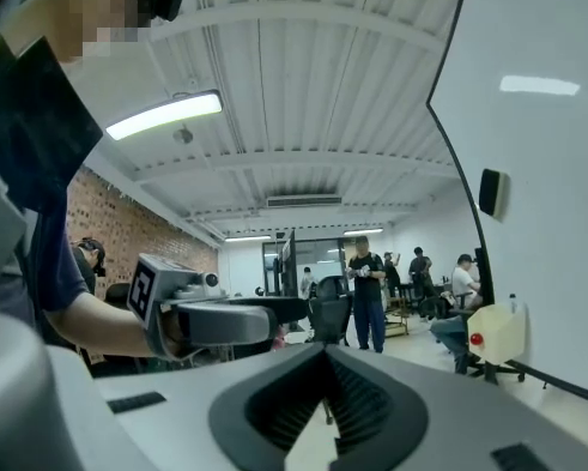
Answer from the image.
Q1. Depth of the spot at x=410, y=217 minus depth of the spot at x=289, y=169?
A) 10.0 feet
B) 19.7 feet
C) 5.1 feet
D) 2.6 feet
A1. C)

Q2. distance from camera to the spot at x=453, y=144?
A) 1.4 feet
B) 2.5 feet
C) 8.4 feet
D) 4.6 feet
A2. A)

Q3. I'd like the distance from the camera to the spot at x=216, y=241.
A) 87.5 feet
B) 49.9 feet
C) 16.2 feet
D) 28.5 feet
A3. C)

Q4. Need the farther of the spot at x=304, y=263 and the spot at x=339, y=189 from the camera.
A) the spot at x=304, y=263
B) the spot at x=339, y=189
A4. A)

Q5. Tell me how far into the scene the spot at x=486, y=237 sits, measured from the camera.
A) 1.9 feet
B) 1.1 feet
A5. B)

